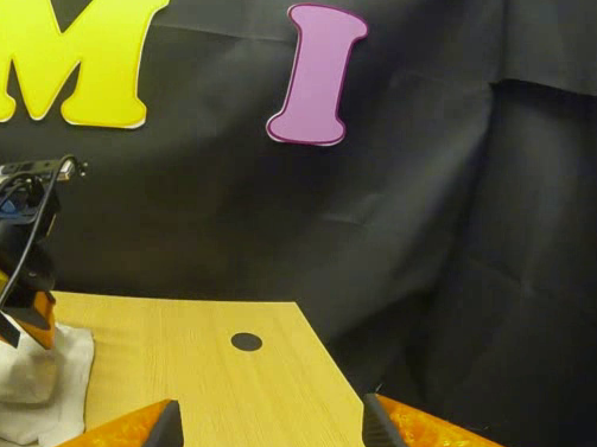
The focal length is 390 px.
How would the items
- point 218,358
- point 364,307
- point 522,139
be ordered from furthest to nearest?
point 364,307
point 522,139
point 218,358

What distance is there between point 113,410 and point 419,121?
0.81 metres

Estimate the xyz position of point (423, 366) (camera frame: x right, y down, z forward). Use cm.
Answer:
(29.8, 38.0, 80.3)

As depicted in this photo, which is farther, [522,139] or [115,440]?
[522,139]

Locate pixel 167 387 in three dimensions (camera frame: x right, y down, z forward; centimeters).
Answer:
(-18.1, 26.1, 46.5)

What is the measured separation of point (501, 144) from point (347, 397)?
657 millimetres

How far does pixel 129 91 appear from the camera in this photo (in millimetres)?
576

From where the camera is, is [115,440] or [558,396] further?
[558,396]

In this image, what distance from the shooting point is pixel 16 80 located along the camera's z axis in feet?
1.59

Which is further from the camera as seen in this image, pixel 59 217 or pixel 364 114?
pixel 364 114

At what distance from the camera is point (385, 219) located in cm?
81.8

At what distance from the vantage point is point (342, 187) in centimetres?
77.0

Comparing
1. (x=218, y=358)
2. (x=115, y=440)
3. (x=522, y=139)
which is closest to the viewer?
(x=115, y=440)

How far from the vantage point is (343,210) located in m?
0.79

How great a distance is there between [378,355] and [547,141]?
2.317 ft

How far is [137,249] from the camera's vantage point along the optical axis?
0.66 meters

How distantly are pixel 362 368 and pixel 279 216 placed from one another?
0.53 m

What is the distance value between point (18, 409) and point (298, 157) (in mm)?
665

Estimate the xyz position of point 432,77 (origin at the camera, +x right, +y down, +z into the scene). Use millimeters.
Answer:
(297, -362, 741)

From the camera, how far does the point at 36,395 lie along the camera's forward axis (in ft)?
1.15

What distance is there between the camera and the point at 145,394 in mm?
439

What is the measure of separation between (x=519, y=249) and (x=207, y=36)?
0.74m

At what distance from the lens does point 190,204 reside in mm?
676
